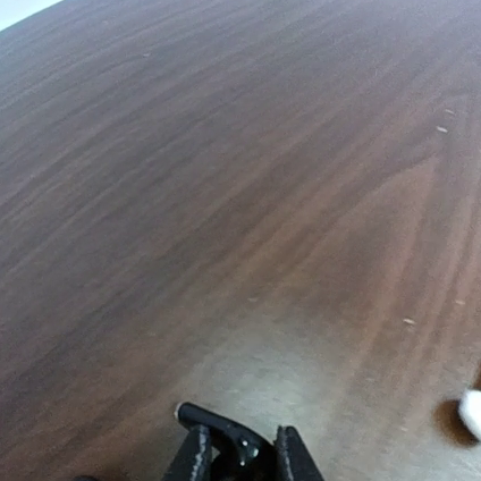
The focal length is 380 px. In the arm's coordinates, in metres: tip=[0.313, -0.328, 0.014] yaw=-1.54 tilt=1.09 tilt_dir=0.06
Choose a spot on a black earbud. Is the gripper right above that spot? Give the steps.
Black earbud: pixel (243, 467)
Where the gripper would land: (243, 444)
Error right in the image ≈ 0.001 m
Error up in the image ≈ -0.007 m
Image right, in the arm's axes = (cos(yaw), sin(yaw)) = (cos(-1.54), sin(-1.54)) = (0.031, -1.000)
Image up, in the arm's axes = (-sin(yaw), cos(yaw)) = (1.000, 0.031)
Move = error right × image right + error up × image up = 0.001 × (0.031, -1.000) + (-0.007) × (1.000, 0.031) = (-0.007, -0.001) m
New position = tip + move = (0.313, -0.328) + (-0.007, -0.001) = (0.306, -0.329) m
Distance to move = √((-0.007)² + (-0.001)²) = 0.007 m
Lined up (within 0.02 m)? 0.007 < 0.02, so yes
